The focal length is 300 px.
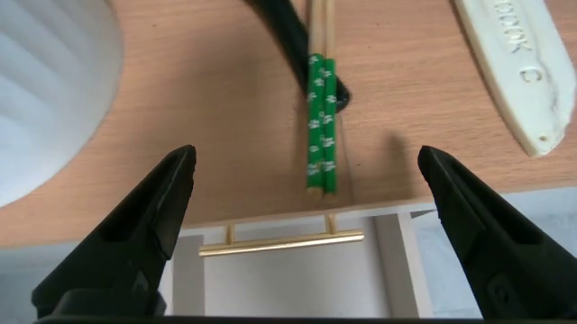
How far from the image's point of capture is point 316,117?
149 millimetres

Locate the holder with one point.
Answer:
[45,90]

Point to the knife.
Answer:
[517, 73]

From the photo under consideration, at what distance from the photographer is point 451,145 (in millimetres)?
151
